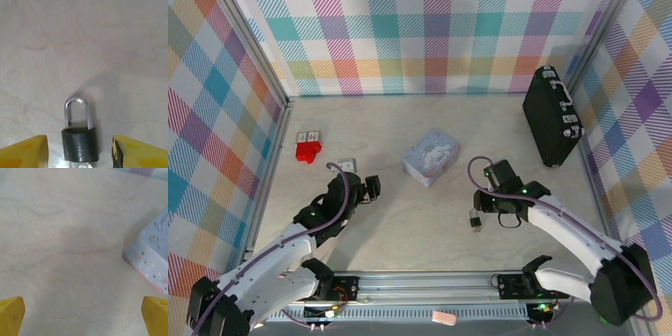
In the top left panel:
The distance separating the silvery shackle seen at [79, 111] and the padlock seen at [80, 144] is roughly 29 mm.
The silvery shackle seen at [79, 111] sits 182 mm from the camera.
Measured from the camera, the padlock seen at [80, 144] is 172 mm away.
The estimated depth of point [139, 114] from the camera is 172 mm.
